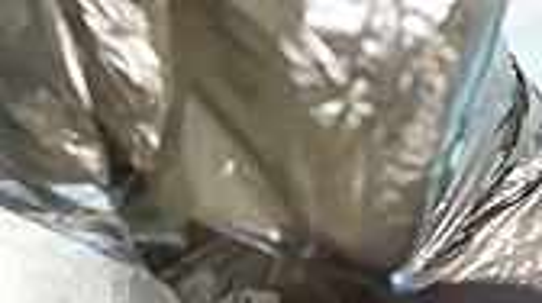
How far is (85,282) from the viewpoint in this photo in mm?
424

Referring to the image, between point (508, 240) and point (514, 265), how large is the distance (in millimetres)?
12

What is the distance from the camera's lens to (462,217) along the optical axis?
12.2 cm

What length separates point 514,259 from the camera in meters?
0.128

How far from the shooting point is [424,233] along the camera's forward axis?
0.369ft

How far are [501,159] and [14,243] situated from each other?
0.555 m

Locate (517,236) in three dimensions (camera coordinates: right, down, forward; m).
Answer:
(0.109, 0.038, 0.129)

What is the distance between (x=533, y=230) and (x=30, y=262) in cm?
56.0

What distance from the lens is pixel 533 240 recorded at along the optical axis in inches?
5.14

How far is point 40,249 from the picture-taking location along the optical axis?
42.2cm

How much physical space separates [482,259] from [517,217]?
25 millimetres

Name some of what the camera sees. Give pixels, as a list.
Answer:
- trash bag (243, 153)

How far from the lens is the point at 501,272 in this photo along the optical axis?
129 millimetres

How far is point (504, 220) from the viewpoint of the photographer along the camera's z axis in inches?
5.07

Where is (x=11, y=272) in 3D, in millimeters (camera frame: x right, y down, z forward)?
(-365, 170, 411)
